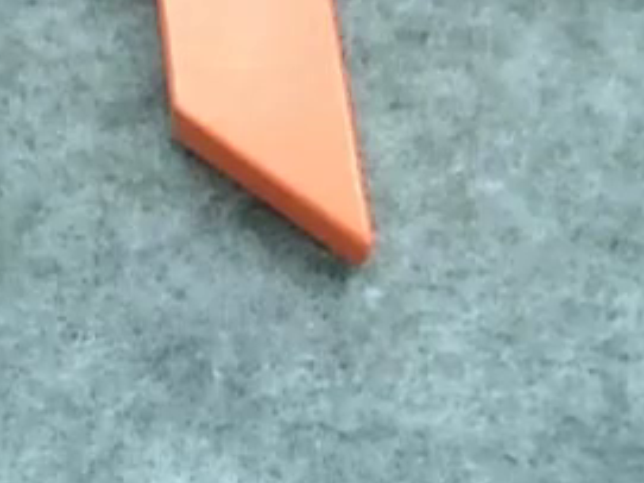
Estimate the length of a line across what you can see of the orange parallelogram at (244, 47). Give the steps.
True size: about 2.6 cm
Endpoints: (163, 62), (338, 31)
Size in the image = sqrt((338 - 163)^2 + (62 - 31)^2) = 178 px
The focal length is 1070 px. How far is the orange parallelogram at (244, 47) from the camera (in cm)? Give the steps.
Distance from the camera = focal length * true size / size in the image = 1070 * 2.6 / 178 = 15.6 cm
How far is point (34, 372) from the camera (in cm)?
15.2
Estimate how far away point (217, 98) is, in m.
0.153
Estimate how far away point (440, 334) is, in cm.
15.2
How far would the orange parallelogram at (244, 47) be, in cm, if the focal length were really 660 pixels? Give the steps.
Distance from the camera = focal length * true size / size in the image = 660 * 2.6 / 178 = 9.6 cm
